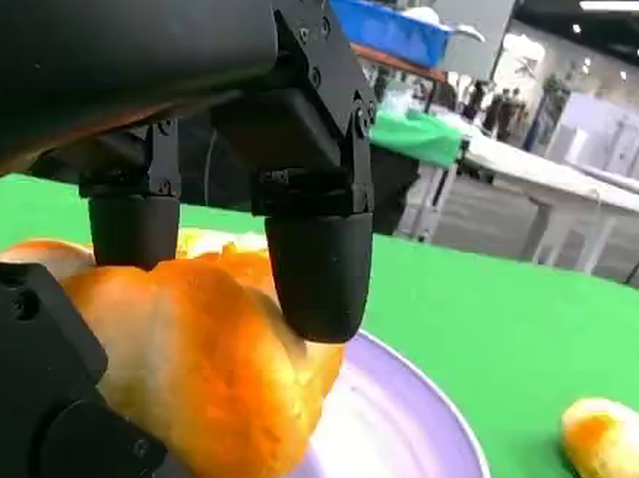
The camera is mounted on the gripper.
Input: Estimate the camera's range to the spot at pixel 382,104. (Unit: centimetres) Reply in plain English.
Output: The estimated depth of the spot at pixel 382,104 from the camera is 100.7 cm.
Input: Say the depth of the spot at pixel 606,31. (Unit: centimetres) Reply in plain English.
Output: The estimated depth of the spot at pixel 606,31 from the camera is 571.2 cm.
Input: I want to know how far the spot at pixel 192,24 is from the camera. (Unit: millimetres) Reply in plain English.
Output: The distance between the lens and the spot at pixel 192,24 is 75 mm.
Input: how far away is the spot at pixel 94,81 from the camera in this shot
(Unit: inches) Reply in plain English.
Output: Measured from the camera, the spot at pixel 94,81 is 2.6 in away.
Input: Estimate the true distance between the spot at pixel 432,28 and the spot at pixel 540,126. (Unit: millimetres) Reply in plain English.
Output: Between the spot at pixel 432,28 and the spot at pixel 540,126, the distance is 5366 mm.
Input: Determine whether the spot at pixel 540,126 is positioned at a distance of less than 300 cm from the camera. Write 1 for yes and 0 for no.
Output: 0
